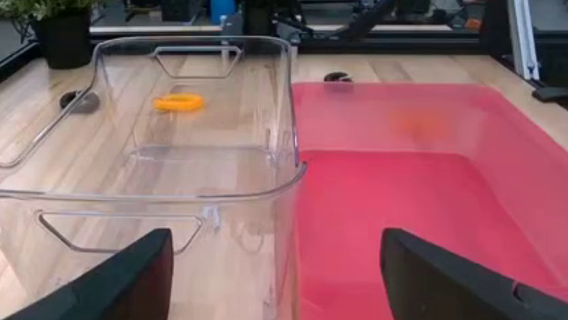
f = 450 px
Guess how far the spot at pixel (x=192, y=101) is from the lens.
55.6 centimeters
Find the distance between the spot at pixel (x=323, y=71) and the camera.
69.2 centimeters
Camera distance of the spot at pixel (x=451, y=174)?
43.2 centimeters
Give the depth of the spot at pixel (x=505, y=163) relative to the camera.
39.5 centimeters
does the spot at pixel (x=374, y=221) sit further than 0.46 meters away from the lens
no
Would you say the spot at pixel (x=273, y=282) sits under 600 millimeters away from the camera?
yes
